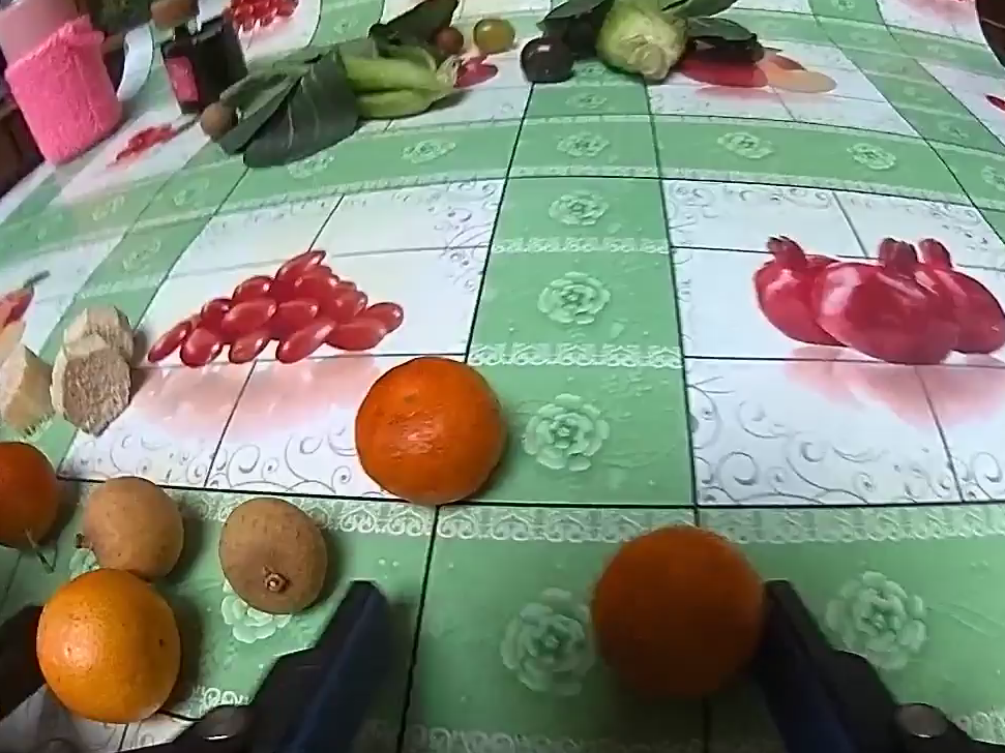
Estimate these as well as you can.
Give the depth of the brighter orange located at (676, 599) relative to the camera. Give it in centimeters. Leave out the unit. 9.9
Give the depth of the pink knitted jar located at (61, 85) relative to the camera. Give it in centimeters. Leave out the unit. 31.4
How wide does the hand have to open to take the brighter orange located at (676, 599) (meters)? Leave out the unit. 0.029
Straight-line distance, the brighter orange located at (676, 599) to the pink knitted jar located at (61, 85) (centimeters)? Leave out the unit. 52.9
